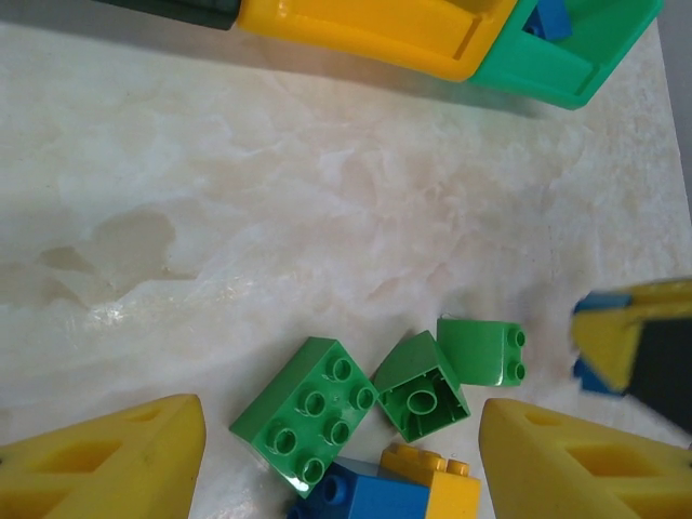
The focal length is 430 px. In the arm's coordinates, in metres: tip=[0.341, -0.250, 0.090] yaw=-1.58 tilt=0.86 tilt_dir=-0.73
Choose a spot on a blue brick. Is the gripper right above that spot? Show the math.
Blue brick: pixel (354, 491)
Spot straight below the gripper: (215, 382)
Gap right in the picture ≈ 0.038 m
Gap up in the picture ≈ -0.036 m
Picture right, in the arm's axes = (cos(yaw), sin(yaw)) = (cos(-1.58), sin(-1.58)) = (-0.009, -1.000)
Picture up, in the arm's axes = (-sin(yaw), cos(yaw)) = (1.000, -0.009)
Move = gap right × picture right + gap up × picture up = 0.038 × (-0.009, -1.000) + (-0.036) × (1.000, -0.009) = (-0.036, -0.038) m
New position = tip + move = (0.341, -0.250) + (-0.036, -0.038) = (0.305, -0.288) m
Length of the move = √((-0.036)² + (-0.038)²) = 0.052 m
Lined up (within 0.02 m)? 0.052 ≥ 0.02, so no
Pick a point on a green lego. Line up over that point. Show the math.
Green lego: pixel (304, 416)
Spot straight below the gripper: (215, 382)
Gap right in the picture ≈ 0.025 m
Gap up in the picture ≈ -0.012 m
Picture right, in the arm's axes = (cos(yaw), sin(yaw)) = (cos(-1.58), sin(-1.58)) = (-0.009, -1.000)
Picture up, in the arm's axes = (-sin(yaw), cos(yaw)) = (1.000, -0.009)
Move = gap right × picture right + gap up × picture up = 0.025 × (-0.009, -1.000) + (-0.012) × (1.000, -0.009) = (-0.012, -0.025) m
New position = tip + move = (0.341, -0.250) + (-0.012, -0.025) = (0.329, -0.275) m
Length of the move = √((-0.012)² + (-0.025)²) = 0.028 m
Lined up already (within 0.02 m)? 0.028 ≥ 0.02, so no
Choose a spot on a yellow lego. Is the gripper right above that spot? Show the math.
Yellow lego: pixel (455, 492)
Spot straight below the gripper: (215, 382)
Gap right in the picture ≈ 0.091 m
Gap up in the picture ≈ -0.047 m
Picture right, in the arm's axes = (cos(yaw), sin(yaw)) = (cos(-1.58), sin(-1.58)) = (-0.009, -1.000)
Picture up, in the arm's axes = (-sin(yaw), cos(yaw)) = (1.000, -0.009)
Move = gap right × picture right + gap up × picture up = 0.091 × (-0.009, -1.000) + (-0.047) × (1.000, -0.009) = (-0.048, -0.091) m
New position = tip + move = (0.341, -0.250) + (-0.048, -0.091) = (0.293, -0.341) m
Length of the move = √((-0.048)² + (-0.091)²) = 0.103 m
Lined up (within 0.02 m)? 0.103 ≥ 0.02, so no
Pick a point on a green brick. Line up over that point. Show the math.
Green brick: pixel (481, 350)
Spot straight below the gripper: (215, 382)
Gap right in the picture ≈ 0.123 m
Gap up in the picture ≈ 0.009 m
Picture right, in the arm's axes = (cos(yaw), sin(yaw)) = (cos(-1.58), sin(-1.58)) = (-0.009, -1.000)
Picture up, in the arm's axes = (-sin(yaw), cos(yaw)) = (1.000, -0.009)
Move = gap right × picture right + gap up × picture up = 0.123 × (-0.009, -1.000) + 0.009 × (1.000, -0.009) = (0.008, -0.123) m
New position = tip + move = (0.341, -0.250) + (0.008, -0.123) = (0.349, -0.373) m
Length of the move = √(0.008² + (-0.123)²) = 0.123 m
Lined up already (within 0.02 m)? 0.123 ≥ 0.02, so no
